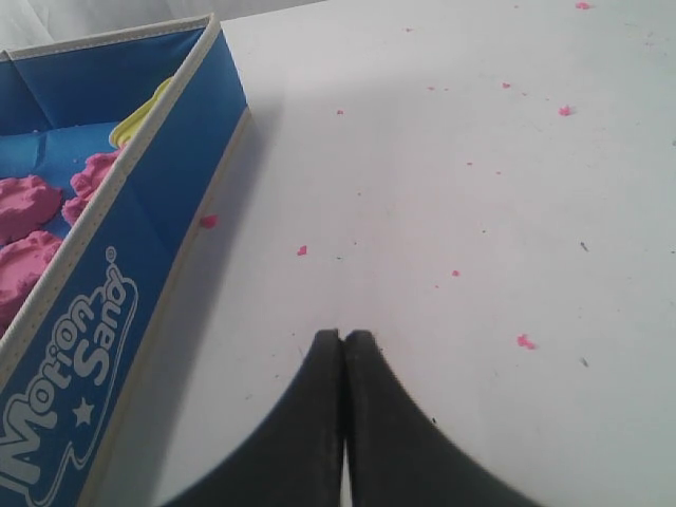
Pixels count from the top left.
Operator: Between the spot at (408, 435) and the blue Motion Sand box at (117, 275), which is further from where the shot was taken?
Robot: The blue Motion Sand box at (117, 275).
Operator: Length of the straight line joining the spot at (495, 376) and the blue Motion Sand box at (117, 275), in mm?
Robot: Approximately 198 mm.
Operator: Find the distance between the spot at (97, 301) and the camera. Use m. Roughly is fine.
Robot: Approximately 0.26 m.
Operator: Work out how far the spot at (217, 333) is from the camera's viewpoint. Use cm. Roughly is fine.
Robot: Approximately 30 cm.
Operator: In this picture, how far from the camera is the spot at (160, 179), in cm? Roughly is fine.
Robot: Approximately 32 cm.
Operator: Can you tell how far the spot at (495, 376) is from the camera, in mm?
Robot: Approximately 248 mm.
